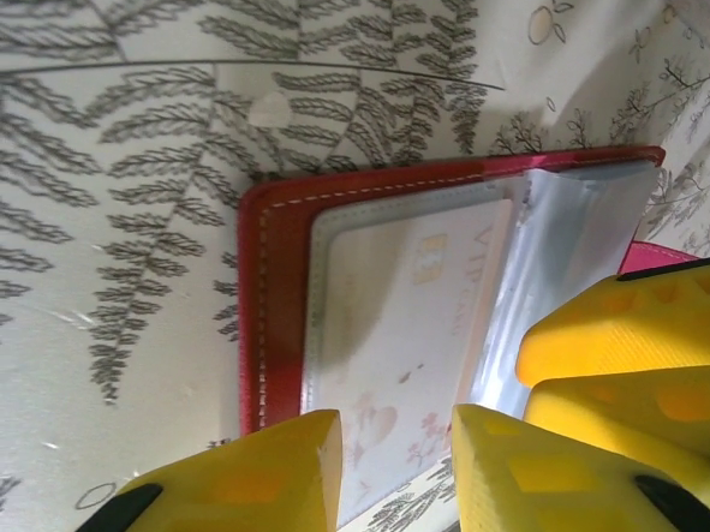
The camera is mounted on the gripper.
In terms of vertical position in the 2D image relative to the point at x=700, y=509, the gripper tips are further up.
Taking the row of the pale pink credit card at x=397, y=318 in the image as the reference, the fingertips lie below it.
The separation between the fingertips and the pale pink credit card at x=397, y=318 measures 1in.
